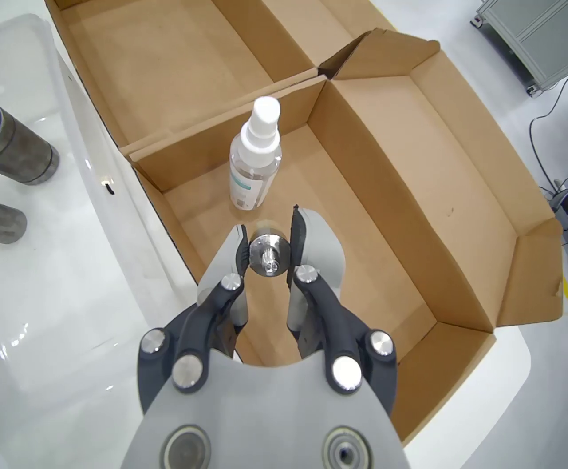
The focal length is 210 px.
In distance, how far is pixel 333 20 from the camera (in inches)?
13.26

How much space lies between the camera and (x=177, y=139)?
0.177 meters

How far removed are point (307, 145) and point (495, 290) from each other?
0.901 ft

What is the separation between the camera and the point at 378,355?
0.064 metres

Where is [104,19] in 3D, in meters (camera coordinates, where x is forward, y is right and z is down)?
(0.259, -0.236, -0.278)

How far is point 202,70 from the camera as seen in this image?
267 mm

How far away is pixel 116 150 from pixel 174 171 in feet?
0.257

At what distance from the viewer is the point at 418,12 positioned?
1.311 m

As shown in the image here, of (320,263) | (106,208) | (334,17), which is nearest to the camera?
(320,263)

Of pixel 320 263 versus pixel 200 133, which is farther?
pixel 200 133

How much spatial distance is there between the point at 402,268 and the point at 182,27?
435 mm

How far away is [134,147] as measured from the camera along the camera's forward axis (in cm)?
16.9

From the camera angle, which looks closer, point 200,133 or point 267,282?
point 200,133

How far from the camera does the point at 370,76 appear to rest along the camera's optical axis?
0.250 meters

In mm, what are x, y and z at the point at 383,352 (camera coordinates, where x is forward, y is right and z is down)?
(65, 34, 41)

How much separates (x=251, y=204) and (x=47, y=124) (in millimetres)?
256

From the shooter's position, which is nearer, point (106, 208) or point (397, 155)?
point (106, 208)

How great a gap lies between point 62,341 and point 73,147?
0.614 ft

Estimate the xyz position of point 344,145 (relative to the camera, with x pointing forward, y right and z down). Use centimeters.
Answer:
(24.5, 7.8, -9.1)

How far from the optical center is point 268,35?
0.245 m

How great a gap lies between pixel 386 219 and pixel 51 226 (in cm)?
36.4

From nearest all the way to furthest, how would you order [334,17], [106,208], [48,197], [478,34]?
[106,208] → [48,197] → [334,17] → [478,34]

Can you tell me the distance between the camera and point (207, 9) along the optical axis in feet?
0.949
